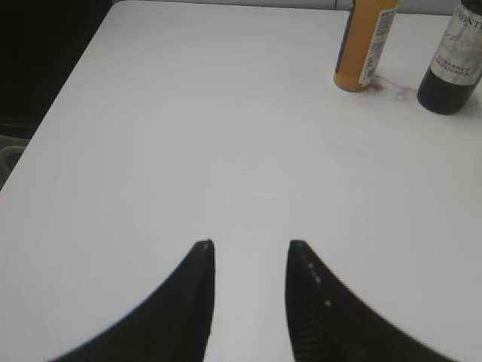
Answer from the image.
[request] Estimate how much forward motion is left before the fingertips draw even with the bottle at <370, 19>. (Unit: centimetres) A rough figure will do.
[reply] 36 cm
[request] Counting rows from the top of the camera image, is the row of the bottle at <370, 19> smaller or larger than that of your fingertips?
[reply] smaller
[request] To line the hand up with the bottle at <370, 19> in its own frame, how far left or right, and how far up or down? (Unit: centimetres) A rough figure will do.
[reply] 14 cm to the right, 8 cm up
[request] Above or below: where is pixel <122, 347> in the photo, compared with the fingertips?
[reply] below
